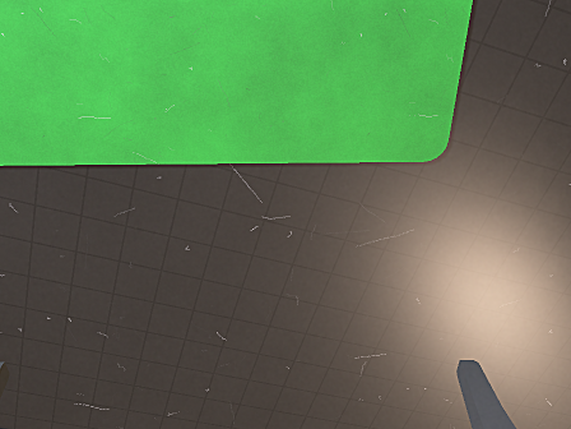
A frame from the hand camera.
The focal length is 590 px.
So is pixel x=55, y=4 further from the camera than 0.2 m, would you say? Yes or no?
Yes.

Depth check: which is nearer the camera, pixel x=334, y=12 or pixel x=312, y=415?
Pixel x=334, y=12.

Work out how far pixel x=324, y=313 is from the camera's viewpoint.
Approx. 0.40 m.

Distance from camera to pixel x=351, y=40: does it exceed 0.41 m? Yes or no?
No.

